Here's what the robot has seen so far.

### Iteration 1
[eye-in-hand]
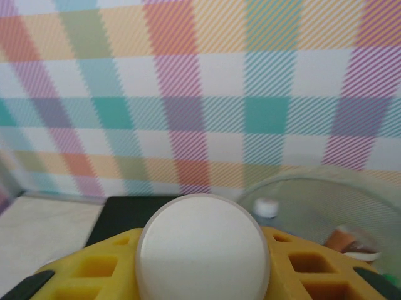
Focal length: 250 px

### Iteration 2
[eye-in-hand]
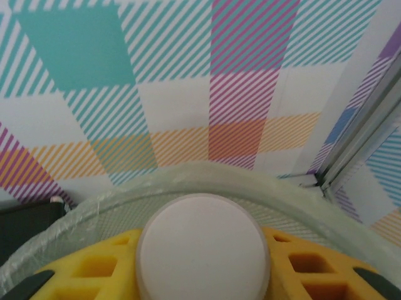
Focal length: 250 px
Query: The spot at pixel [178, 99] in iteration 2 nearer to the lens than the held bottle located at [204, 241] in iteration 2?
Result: no
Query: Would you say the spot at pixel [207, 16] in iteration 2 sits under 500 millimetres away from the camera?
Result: yes
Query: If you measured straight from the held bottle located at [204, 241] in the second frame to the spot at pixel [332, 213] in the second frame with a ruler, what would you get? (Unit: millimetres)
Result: 106 millimetres
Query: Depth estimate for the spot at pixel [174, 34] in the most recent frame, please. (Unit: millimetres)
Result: 247 millimetres
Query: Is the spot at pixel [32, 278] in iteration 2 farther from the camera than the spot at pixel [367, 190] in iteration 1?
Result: no
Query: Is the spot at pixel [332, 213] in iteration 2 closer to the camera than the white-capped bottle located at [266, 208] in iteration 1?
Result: yes
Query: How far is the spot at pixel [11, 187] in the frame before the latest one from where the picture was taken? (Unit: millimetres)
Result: 839 millimetres
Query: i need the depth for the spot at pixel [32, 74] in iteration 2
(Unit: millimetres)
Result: 257 millimetres
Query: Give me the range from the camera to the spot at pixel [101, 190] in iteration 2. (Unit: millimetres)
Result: 454 millimetres
